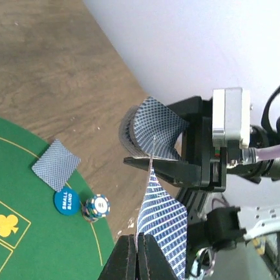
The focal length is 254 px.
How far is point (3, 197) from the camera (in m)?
0.358
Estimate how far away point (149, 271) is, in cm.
6.4
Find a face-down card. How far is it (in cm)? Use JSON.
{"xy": [55, 165], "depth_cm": 44.0}
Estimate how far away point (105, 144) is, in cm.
56.5
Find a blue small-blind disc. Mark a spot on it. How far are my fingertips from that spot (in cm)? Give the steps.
Where the fingertips would meet: at (136, 249), depth ≈ 9.5 cm
Blue small-blind disc: at (66, 200), depth ≈ 42.5 cm
Ahead = object depth − fingertip depth = 42.5 − 9.5 = 33.0 cm
Right of the fingertips ≈ -11.6 cm
Down from the fingertips ≈ 3.8 cm
Distance = √(ahead² + right² + down²) = √(33.0² + (-11.6)² + 3.8²) = 35.2 cm
